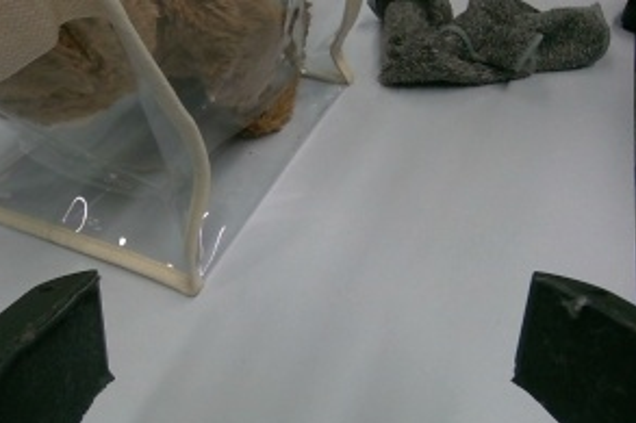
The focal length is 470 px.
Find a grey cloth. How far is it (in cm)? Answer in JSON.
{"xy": [504, 42], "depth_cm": 37.7}
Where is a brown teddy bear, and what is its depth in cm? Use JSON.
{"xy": [215, 40], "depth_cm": 25.5}
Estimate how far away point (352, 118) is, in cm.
37.1
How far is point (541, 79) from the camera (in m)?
0.389
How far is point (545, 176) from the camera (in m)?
0.318
